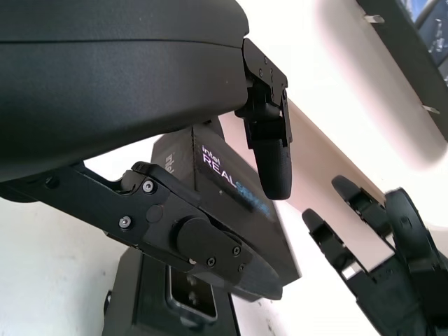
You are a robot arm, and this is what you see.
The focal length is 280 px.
> Guess how far the surface at (407,227) is from the lens. Use millimetres. Use a full sentence.
Measured from the camera, the surface at (407,227) is 221 mm away.
> Say the depth of the surface at (391,197). Use millimetres. Use a full sentence.
Relative to the camera, the surface at (391,197) sits at a depth of 229 mm.
> Give me the range from the camera to the surface at (372,290). Use millimetres. Use a full sentence.
The distance between the camera and the surface at (372,290) comes out to 242 mm.
> Would the surface at (410,314) be more than 330 mm from the camera in this shot?
No
> Depth comparison between the surface at (398,268) and the surface at (315,217): which is farther? Use a full sentence.
Depth comparison of the surface at (398,268) and the surface at (315,217): the farther is the surface at (315,217).
> is the camera less than 600 mm away from the surface at (318,220)
Yes
> How far apart, point to point, are the surface at (372,290) and the surface at (407,227), in millimetres? Use a full sentence.
The distance from the surface at (372,290) to the surface at (407,227) is 67 mm.
